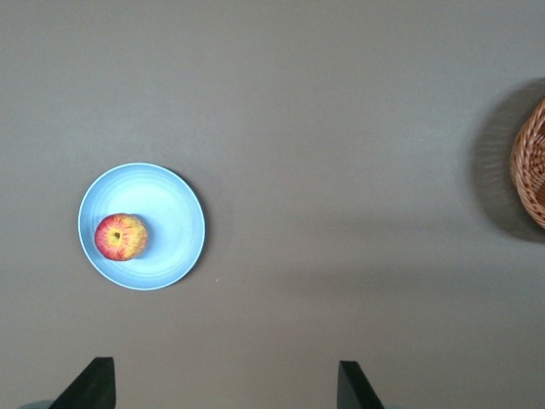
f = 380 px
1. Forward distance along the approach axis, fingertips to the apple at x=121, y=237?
Approximately 390 millimeters.
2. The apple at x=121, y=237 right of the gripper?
No
